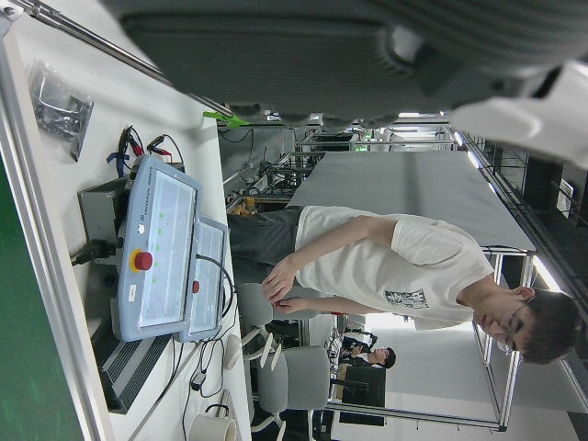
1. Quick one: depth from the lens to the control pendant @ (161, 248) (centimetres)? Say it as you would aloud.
Seventy-four centimetres.
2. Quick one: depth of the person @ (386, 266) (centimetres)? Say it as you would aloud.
One hundred twenty-nine centimetres.
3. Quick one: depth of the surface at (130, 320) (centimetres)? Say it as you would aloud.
Sixty-six centimetres.
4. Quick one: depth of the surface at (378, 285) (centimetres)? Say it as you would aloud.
One hundred thirty-one centimetres.
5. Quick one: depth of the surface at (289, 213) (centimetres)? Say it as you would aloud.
One hundred forty-six centimetres.
